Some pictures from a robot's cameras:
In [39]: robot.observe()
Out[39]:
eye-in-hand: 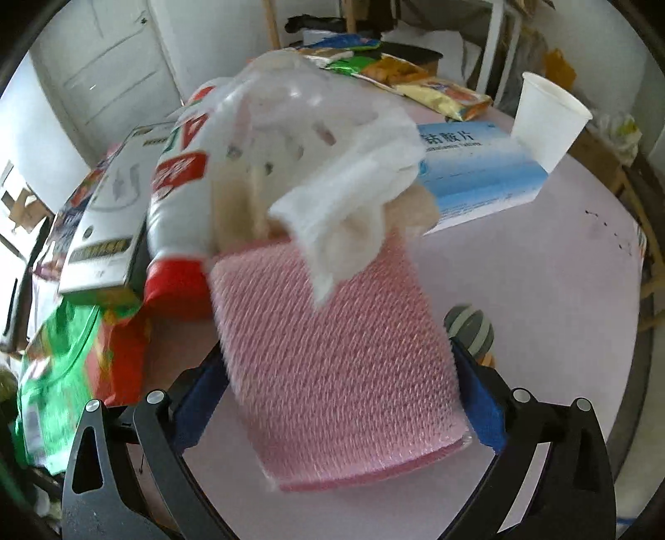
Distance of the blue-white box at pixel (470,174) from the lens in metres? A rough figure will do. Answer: Around 0.12 meters.
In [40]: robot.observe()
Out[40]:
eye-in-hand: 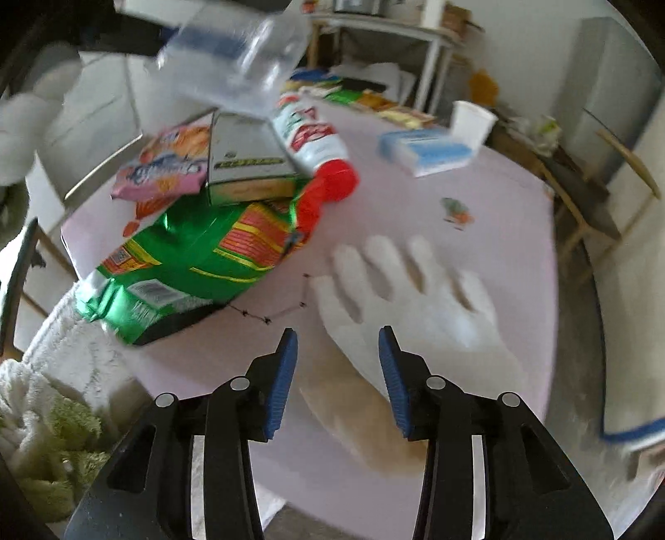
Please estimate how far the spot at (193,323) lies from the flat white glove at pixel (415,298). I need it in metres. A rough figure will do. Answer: Around 0.16 meters.
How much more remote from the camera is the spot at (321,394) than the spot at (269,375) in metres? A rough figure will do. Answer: Around 0.06 meters.
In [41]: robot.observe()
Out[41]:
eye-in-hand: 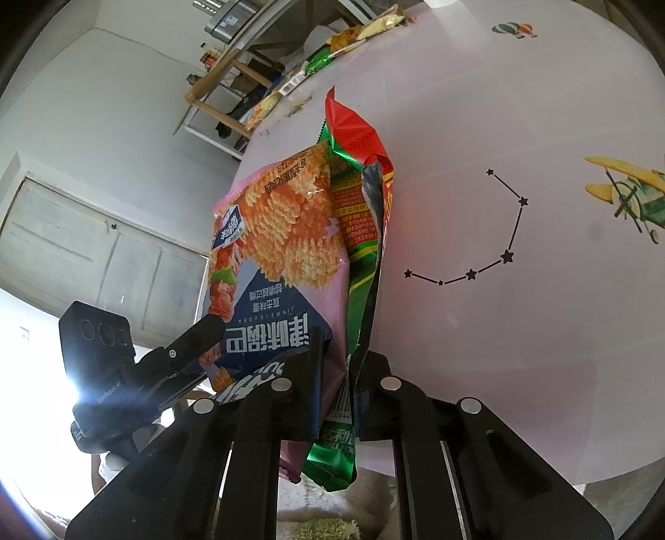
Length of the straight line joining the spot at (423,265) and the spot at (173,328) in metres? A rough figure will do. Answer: Around 2.08 meters.
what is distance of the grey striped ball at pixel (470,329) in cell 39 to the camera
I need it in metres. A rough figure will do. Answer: Around 0.11 meters.
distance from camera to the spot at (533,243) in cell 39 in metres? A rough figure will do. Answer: Around 0.13 meters.
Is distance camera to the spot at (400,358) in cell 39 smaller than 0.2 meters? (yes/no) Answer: Yes.
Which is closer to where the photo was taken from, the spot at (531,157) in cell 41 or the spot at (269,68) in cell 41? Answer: The spot at (531,157) in cell 41.
